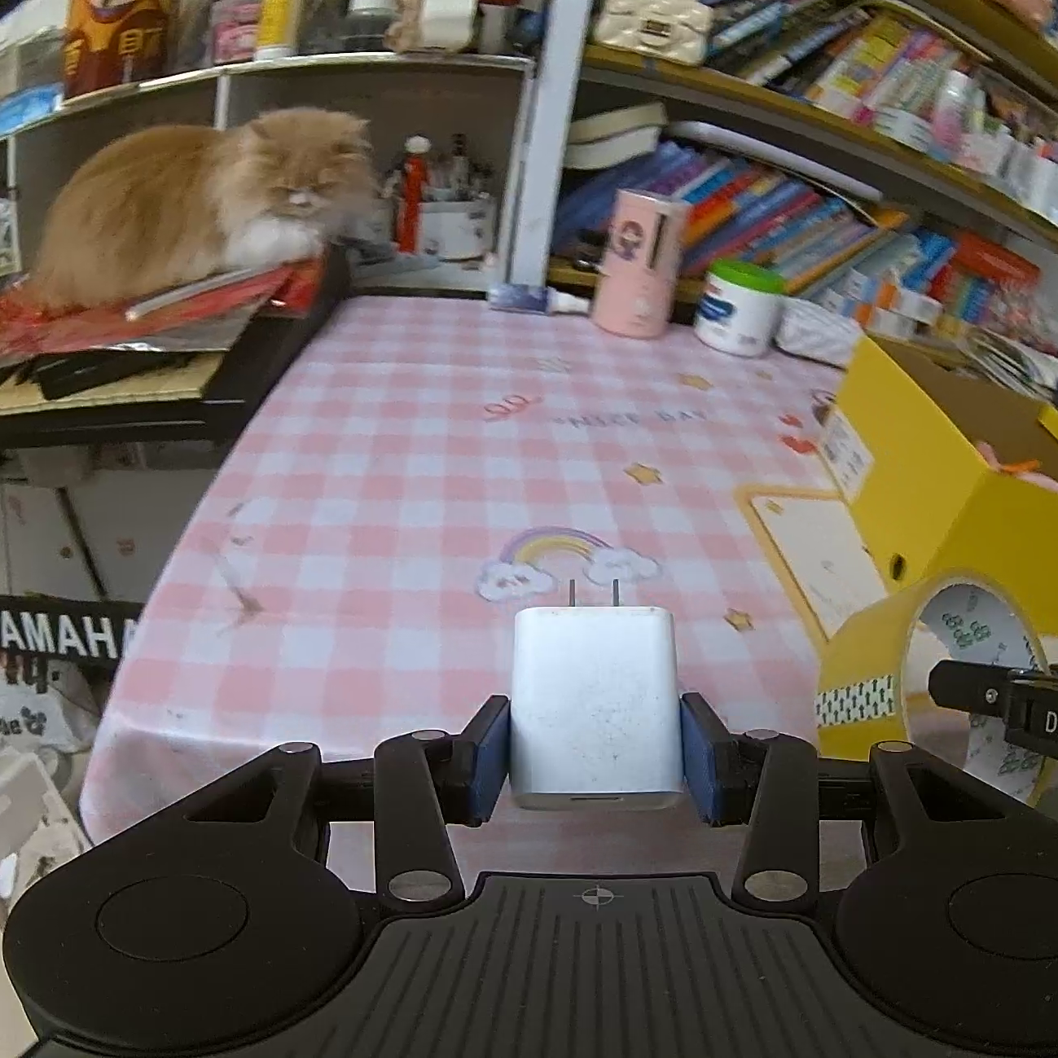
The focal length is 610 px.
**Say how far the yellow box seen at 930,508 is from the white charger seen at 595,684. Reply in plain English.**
The direct distance between the yellow box seen at 930,508 and the white charger seen at 595,684 works out to 30.2 centimetres.

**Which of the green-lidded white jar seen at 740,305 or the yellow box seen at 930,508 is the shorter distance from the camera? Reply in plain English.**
Comparing the green-lidded white jar seen at 740,305 and the yellow box seen at 930,508, the smaller distance from the camera belongs to the yellow box.

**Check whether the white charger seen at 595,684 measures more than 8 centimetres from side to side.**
no

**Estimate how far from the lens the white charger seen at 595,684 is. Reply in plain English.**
The scene depth at the white charger seen at 595,684 is 14.0 centimetres.

